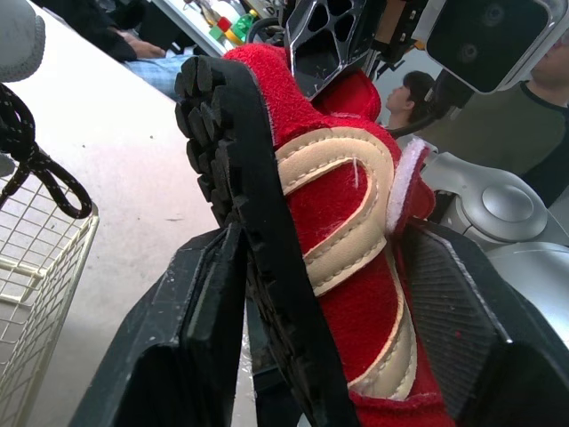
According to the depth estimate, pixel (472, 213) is 27.4 cm from the camera.
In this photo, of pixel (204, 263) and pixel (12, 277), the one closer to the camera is pixel (204, 263).
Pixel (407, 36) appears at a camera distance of 14.2 cm.
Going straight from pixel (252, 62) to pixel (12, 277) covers 26.2 cm.
